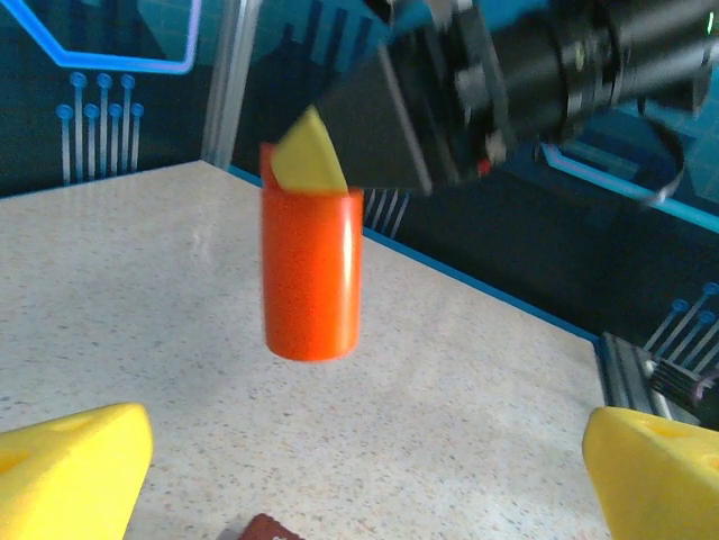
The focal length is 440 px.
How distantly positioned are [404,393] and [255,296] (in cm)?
19.1

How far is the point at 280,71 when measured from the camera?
0.730m

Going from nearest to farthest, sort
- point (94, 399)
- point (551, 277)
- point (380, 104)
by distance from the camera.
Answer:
point (380, 104), point (94, 399), point (551, 277)

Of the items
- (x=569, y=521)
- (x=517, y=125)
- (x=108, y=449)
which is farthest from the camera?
(x=569, y=521)

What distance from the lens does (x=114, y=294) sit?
41.2cm

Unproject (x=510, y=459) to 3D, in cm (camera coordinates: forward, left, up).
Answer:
(38.4, -13.4, -16.8)

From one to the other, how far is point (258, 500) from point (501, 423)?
24.5cm

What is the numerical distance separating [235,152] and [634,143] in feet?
2.115

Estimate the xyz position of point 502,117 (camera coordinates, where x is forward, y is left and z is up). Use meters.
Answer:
(0.173, -0.057, 0.060)

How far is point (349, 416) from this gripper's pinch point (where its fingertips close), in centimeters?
29.3

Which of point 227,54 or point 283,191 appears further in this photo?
point 227,54

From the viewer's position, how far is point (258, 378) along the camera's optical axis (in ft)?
1.237

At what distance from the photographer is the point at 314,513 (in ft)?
0.948

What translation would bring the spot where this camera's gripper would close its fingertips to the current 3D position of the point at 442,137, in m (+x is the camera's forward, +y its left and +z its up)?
(0.086, -0.033, 0.088)

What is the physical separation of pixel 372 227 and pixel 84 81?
1.504 feet

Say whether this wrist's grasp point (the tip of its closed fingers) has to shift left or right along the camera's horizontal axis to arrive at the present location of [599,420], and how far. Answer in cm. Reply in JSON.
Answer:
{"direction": "right", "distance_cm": 4.8}

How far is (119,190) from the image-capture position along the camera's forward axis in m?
0.592

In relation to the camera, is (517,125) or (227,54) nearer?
(517,125)

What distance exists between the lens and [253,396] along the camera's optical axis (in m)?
0.358

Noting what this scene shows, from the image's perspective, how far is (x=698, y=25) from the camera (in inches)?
7.09

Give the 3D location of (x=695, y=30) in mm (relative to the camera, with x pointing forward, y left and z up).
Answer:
(181, -140, 99)

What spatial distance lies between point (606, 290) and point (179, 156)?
72.4 centimetres

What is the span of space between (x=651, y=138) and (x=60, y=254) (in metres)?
0.714

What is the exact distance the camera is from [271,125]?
0.769 m

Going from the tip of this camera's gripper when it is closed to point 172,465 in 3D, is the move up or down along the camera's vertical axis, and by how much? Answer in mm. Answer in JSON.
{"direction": "down", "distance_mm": 95}

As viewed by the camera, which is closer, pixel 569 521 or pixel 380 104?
pixel 380 104

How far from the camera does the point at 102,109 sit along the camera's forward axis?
1.918ft
